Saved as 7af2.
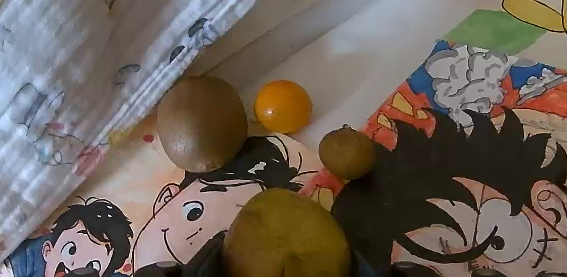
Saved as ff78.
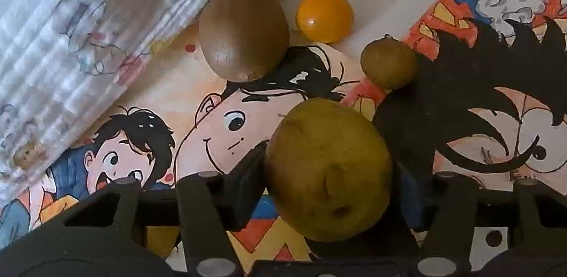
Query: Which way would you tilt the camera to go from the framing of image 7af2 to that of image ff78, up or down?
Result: Down.
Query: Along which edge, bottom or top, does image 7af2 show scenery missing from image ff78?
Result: Top.
